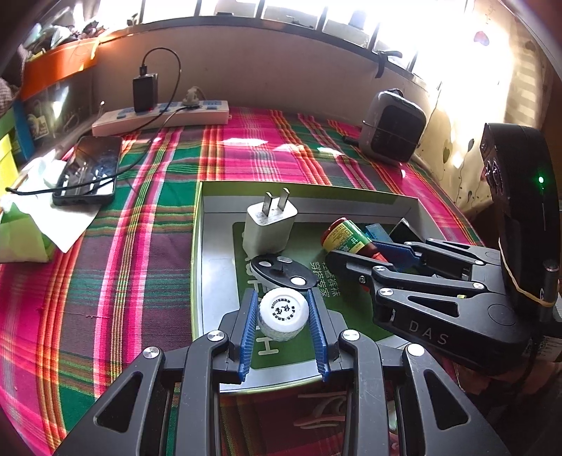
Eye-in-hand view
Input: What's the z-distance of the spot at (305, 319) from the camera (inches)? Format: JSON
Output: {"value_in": 4.2}
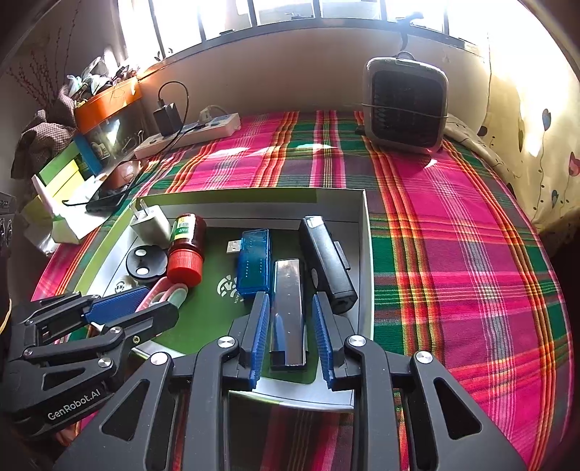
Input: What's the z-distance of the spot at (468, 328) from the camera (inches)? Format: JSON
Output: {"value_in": 4.3}
